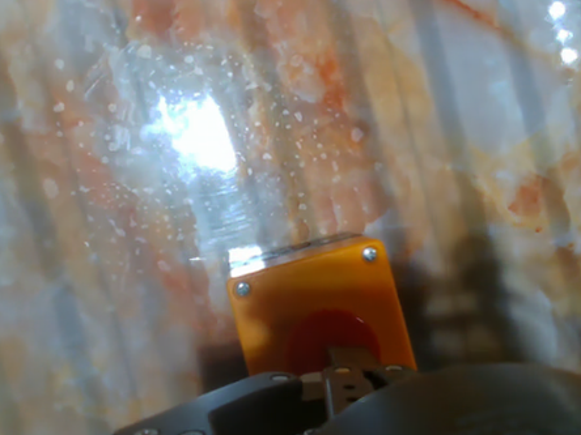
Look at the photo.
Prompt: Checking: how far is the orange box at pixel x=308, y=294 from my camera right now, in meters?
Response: About 0.26 meters

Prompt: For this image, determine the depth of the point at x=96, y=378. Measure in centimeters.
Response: About 31 centimeters

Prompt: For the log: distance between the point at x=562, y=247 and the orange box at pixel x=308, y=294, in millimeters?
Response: About 164 millimeters

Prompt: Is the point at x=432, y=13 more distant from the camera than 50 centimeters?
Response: No

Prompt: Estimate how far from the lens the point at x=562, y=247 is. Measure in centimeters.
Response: About 34 centimeters

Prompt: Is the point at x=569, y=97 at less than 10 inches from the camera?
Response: No

